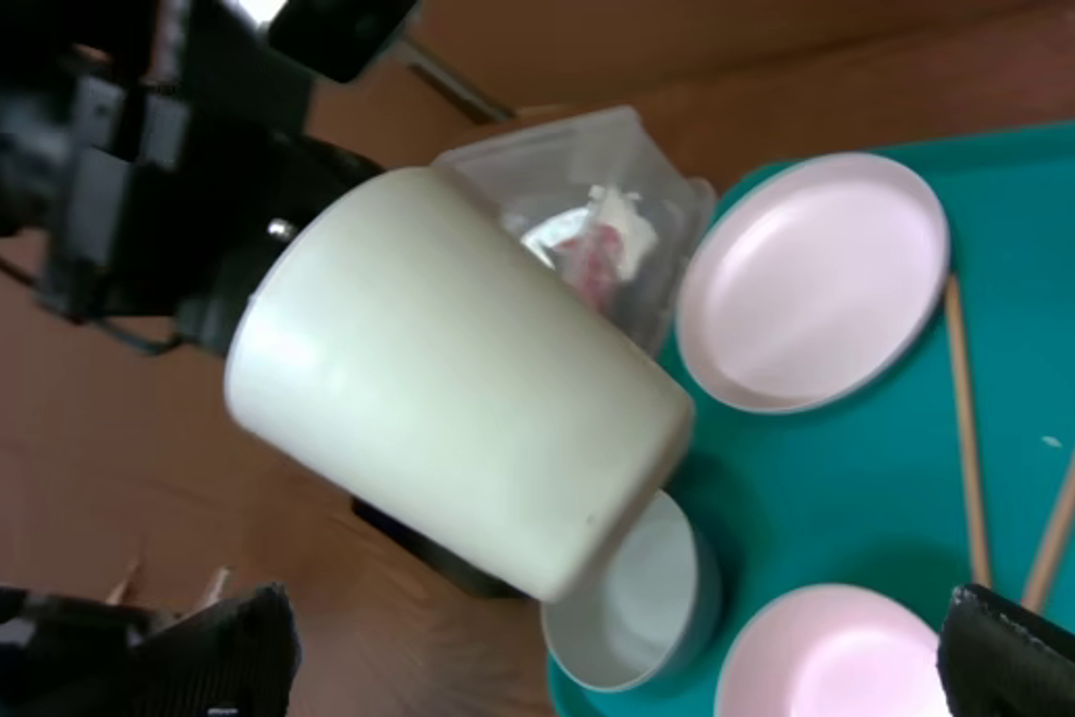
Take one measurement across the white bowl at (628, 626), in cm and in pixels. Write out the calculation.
Actual size: about 11.4 cm
Edge pixels: (571, 677), (709, 544)
Size in pixels = sqrt((709 - 571)^2 + (677 - 544)^2) = 192 px
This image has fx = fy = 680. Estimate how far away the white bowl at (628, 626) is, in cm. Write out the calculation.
Distance from the camera = focal length * actual size / size in pixels = 680 * 11.4 / 192 = 40.4 cm
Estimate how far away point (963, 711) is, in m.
0.089
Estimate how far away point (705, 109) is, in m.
0.607
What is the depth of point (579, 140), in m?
0.550
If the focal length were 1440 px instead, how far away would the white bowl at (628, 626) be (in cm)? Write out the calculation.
Distance from the camera = focal length * actual size / size in pixels = 1440 * 11.4 / 192 = 85.5 cm
